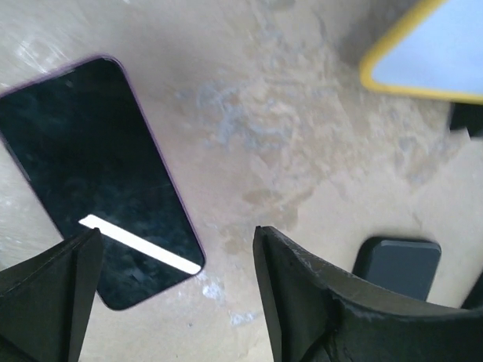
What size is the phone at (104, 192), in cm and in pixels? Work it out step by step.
Real size ≈ 14.3 cm
Opposite edges: (47, 76), (155, 294)
Apparent size = √((155 − 47)² + (294 − 76)²) = 243 px
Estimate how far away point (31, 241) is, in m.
0.19
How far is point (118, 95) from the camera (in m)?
0.18
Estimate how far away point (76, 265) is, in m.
0.12
